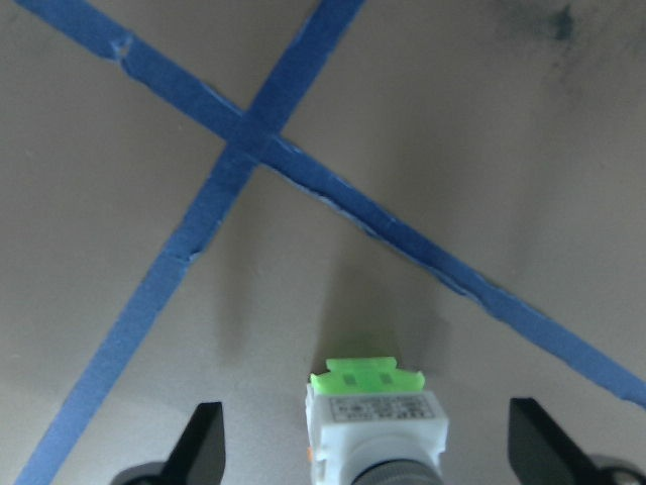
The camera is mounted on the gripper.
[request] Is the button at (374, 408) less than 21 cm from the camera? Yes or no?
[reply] yes
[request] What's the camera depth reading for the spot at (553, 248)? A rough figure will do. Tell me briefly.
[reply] About 16 cm.
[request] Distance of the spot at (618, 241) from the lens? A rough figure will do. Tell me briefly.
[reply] Estimated at 16 cm.
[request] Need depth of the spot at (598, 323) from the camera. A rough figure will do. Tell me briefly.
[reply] About 17 cm.
